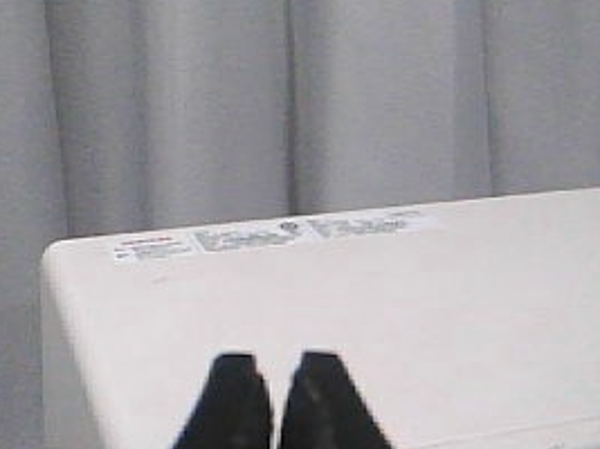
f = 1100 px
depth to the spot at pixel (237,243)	474 millimeters
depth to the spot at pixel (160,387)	357 millimeters
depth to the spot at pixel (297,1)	674 millimeters
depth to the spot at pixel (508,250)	479 millimeters
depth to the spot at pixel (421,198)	718 millimeters
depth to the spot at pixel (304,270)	450 millimeters
